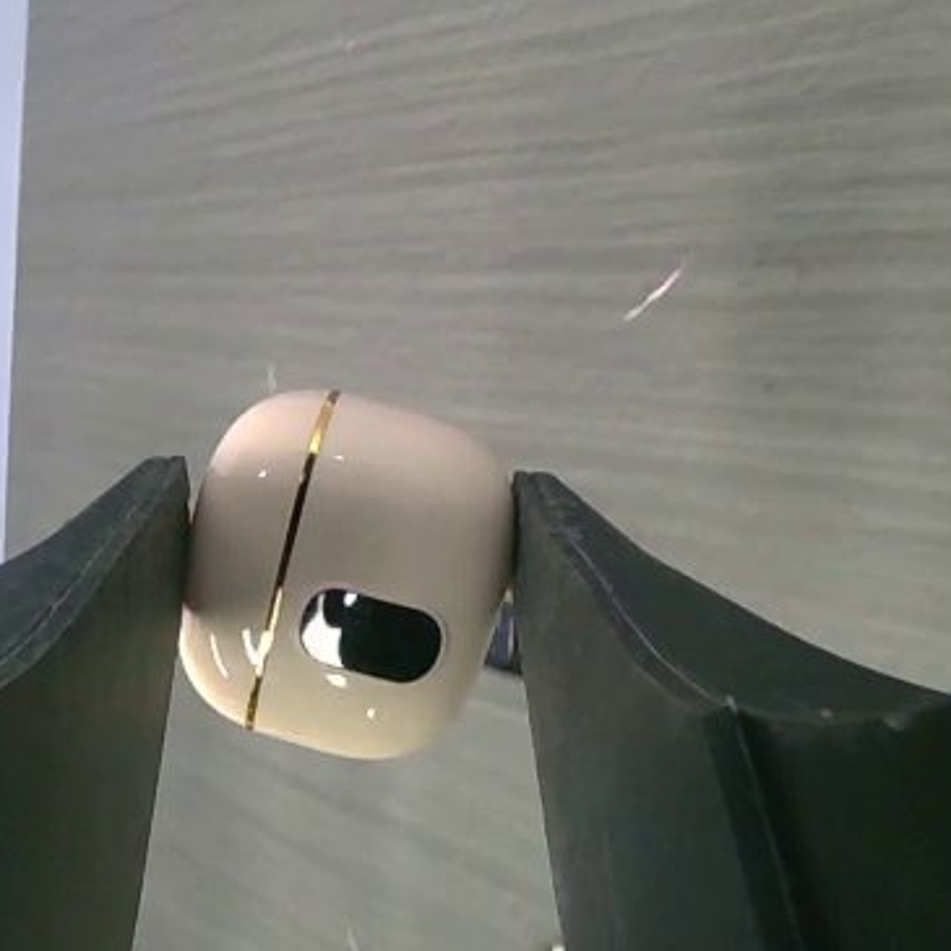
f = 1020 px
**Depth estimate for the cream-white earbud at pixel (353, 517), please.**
about 13.1 cm

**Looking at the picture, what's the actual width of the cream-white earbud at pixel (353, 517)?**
about 4.1 cm

